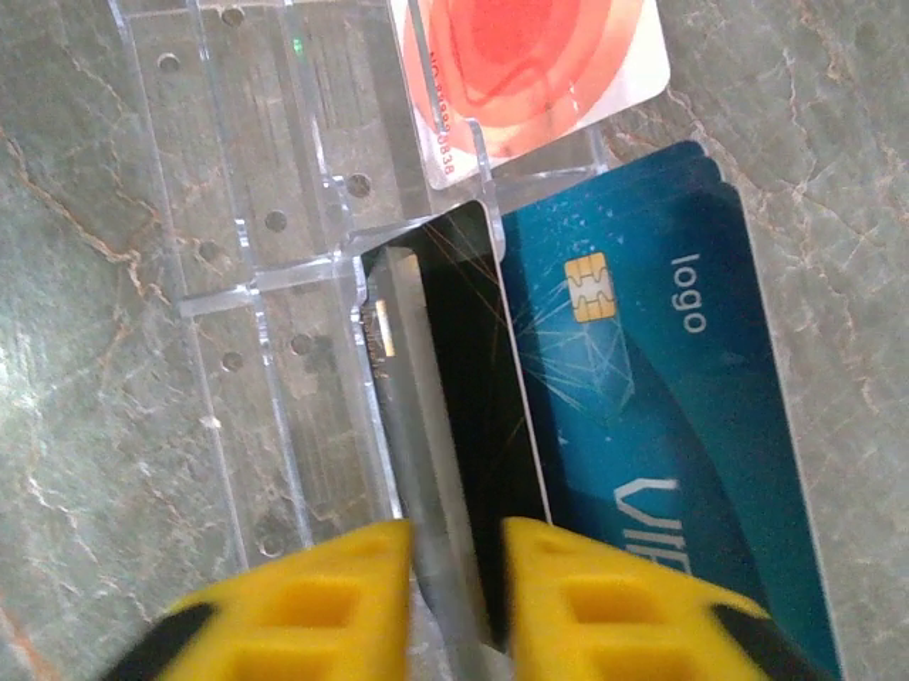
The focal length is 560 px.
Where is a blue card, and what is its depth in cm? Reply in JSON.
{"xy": [639, 426], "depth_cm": 8.8}
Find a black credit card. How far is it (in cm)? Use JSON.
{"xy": [460, 371], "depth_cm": 10.6}
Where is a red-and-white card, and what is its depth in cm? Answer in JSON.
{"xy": [533, 70], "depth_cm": 10.0}
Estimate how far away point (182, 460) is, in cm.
17.7
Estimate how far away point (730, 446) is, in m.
0.08
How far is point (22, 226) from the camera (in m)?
0.17
